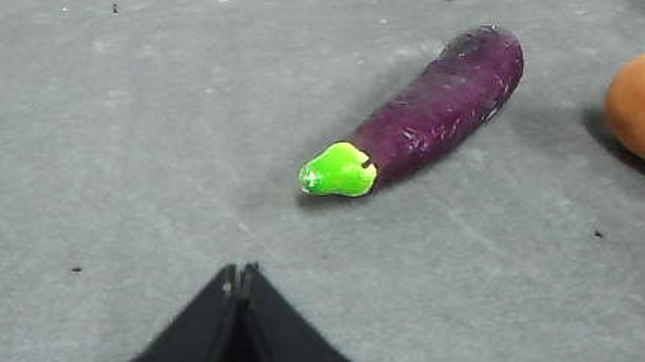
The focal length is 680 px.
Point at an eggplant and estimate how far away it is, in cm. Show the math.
Position in the image: (430, 110)
Opposite edges: (395, 98), (443, 154)
Apparent size = sqrt((443 - 395)^2 + (154 - 98)^2) = 74 px
Physical size: about 3.5 cm
Distance from the camera = focal length * physical size / apparent size = 680 * 3.5 / 74 = 32.2 cm
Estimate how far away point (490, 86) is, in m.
0.332
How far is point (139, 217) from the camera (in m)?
0.295
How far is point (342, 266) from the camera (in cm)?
27.2
